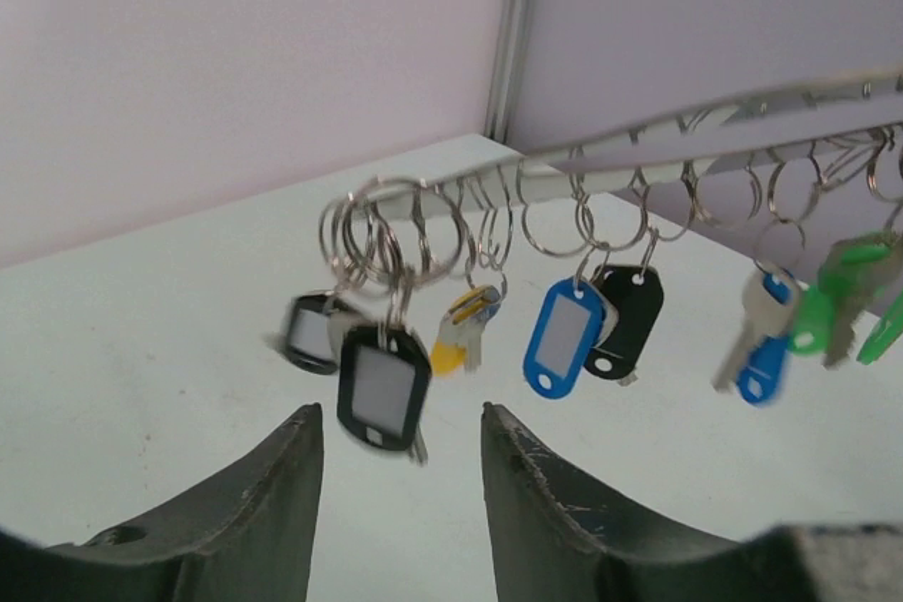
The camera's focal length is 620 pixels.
What's the camera depth reading for the black-tagged key at 383,387? (Unit: centimetres)
roughly 14.6 cm
teleop check: sideways distance from claw to the black-tagged key at 383,387? (Unit: centimetres)
left by 0.5 cm
